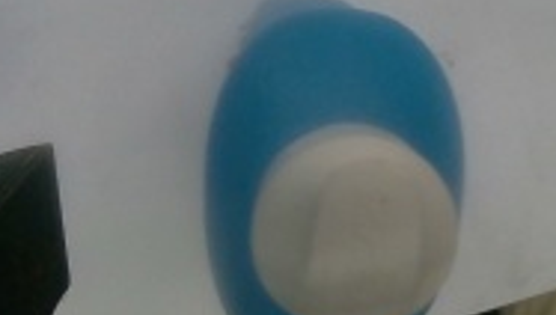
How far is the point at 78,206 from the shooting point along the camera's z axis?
29.1 centimetres

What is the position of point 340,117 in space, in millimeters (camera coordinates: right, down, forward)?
(10, -7, 107)

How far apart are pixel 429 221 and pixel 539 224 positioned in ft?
0.759

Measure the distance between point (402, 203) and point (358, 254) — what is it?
10 millimetres

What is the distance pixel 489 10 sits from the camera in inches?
10.99

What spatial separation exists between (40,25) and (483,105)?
0.197 metres

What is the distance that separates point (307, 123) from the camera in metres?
0.107

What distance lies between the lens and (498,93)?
0.288m

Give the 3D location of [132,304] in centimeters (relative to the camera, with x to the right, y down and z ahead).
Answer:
(-6.8, 6.8, 30.3)

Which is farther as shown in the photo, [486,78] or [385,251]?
[486,78]

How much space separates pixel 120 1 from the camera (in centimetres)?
27.1

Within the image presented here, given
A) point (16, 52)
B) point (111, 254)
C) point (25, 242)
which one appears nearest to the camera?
point (25, 242)

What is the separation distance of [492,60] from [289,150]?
0.208m

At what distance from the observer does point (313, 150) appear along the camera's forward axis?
0.332 feet

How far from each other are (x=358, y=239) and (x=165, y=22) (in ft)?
0.656

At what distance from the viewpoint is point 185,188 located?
292 millimetres

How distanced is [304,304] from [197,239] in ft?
0.654

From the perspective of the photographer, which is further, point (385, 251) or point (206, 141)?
point (206, 141)

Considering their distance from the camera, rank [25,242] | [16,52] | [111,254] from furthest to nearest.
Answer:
[111,254] > [16,52] > [25,242]

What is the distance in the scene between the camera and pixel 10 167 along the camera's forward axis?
0.301 feet

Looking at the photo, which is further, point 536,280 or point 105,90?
point 536,280

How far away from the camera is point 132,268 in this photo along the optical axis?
299mm

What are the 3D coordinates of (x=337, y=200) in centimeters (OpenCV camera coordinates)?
(0.9, 0.6, 9.6)
